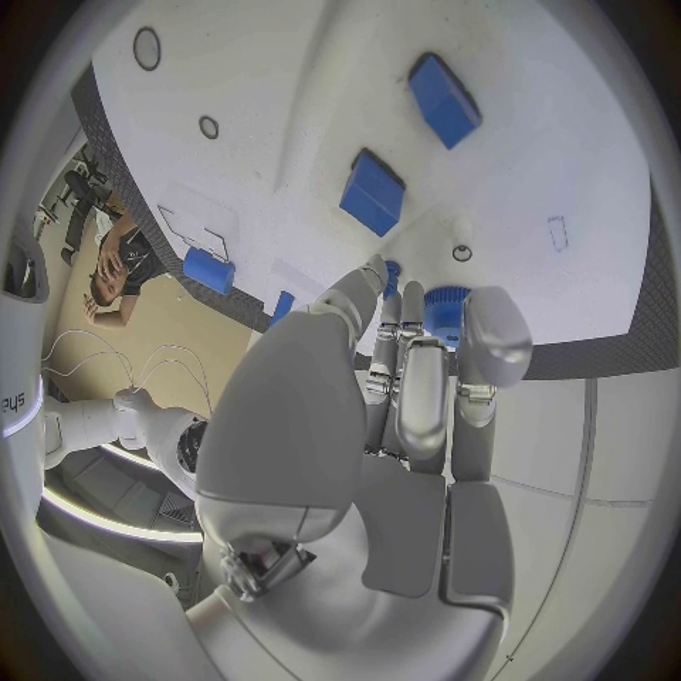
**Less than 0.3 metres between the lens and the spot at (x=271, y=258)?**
Yes.

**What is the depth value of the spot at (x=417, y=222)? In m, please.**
About 0.088 metres.

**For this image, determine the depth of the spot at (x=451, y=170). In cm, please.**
About 5.4 centimetres.

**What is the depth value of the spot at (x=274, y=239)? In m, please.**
About 0.142 metres.

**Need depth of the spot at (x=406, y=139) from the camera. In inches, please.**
About 2.0 inches.

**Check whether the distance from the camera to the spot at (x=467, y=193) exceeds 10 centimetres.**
No.

